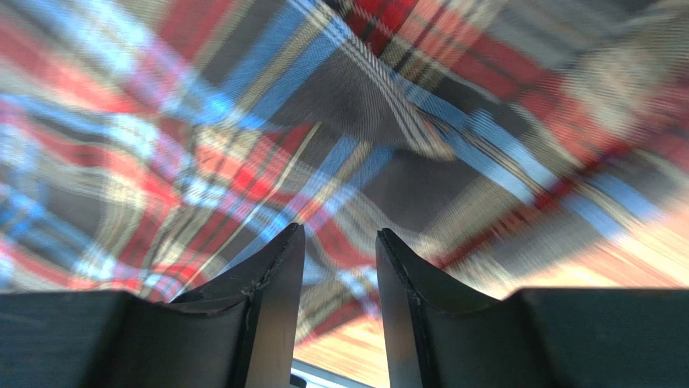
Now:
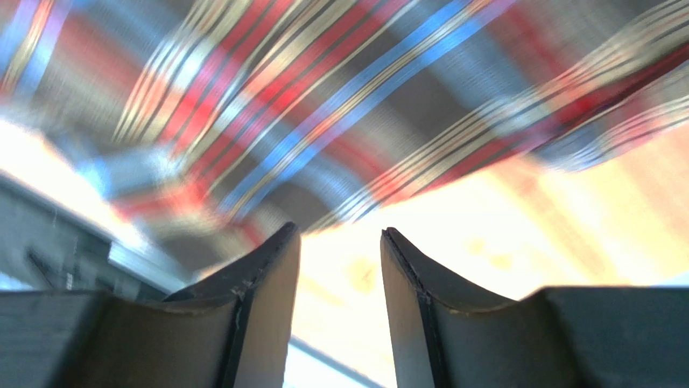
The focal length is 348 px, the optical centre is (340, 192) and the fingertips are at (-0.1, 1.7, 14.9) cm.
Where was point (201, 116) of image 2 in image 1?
[169, 187]
